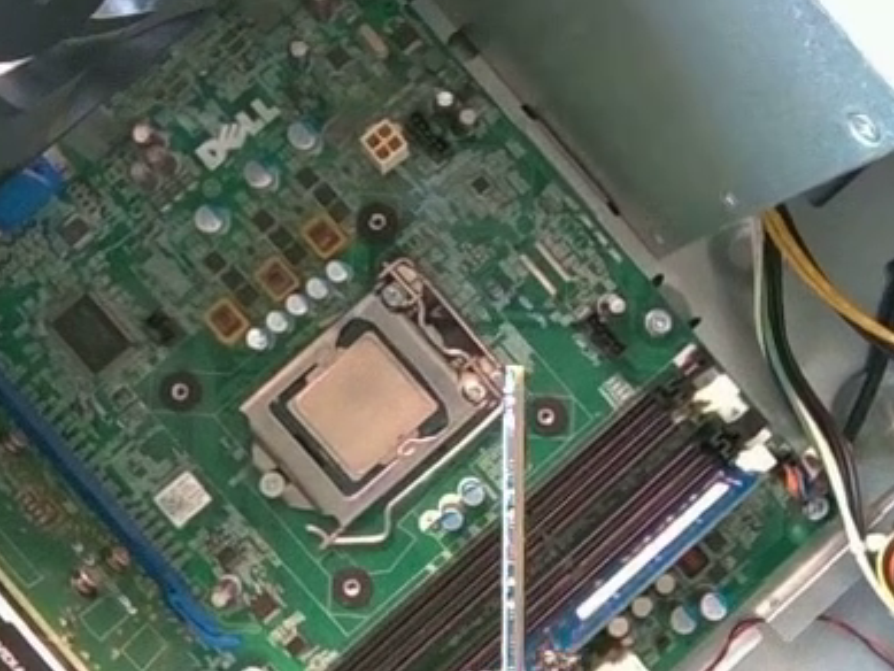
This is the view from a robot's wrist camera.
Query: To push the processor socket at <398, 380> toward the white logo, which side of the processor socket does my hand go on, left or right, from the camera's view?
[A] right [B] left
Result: A
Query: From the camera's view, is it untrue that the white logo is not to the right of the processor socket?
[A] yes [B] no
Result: B
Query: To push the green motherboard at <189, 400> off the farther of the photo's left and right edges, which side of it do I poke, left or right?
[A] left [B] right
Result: A
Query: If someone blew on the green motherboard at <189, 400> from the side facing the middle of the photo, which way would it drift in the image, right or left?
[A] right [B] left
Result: B
